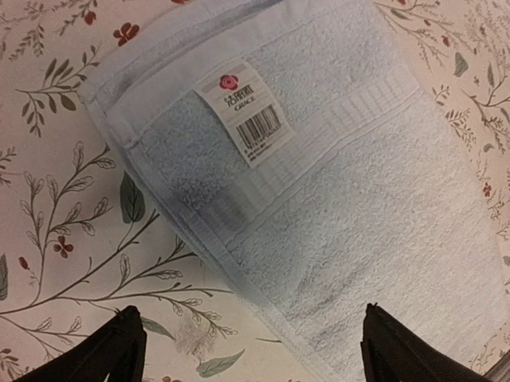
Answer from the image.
- Across the image, toward the towel located at column 362, row 211, which way does the white barcode label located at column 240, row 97 need to go? Left or right?
a: left
b: right
- b
- The direction from the white barcode label to the towel located at column 362, row 211 in the image: down or up?
a: down
b: up
- a
